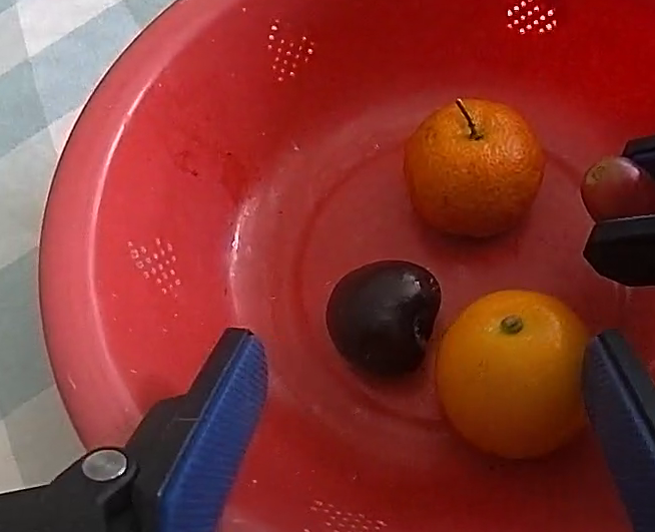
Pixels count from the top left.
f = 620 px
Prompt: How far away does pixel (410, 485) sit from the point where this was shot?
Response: It's roughly 5.6 inches from the lens.

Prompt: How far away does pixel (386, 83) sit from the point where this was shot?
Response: It's roughly 7.7 inches from the lens.

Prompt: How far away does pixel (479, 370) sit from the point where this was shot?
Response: It's roughly 4.8 inches from the lens.

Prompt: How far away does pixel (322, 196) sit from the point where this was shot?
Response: It's roughly 7.5 inches from the lens.

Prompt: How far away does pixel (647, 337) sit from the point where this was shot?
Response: It's roughly 5.9 inches from the lens.

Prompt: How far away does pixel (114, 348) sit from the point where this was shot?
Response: It's roughly 5.0 inches from the lens.

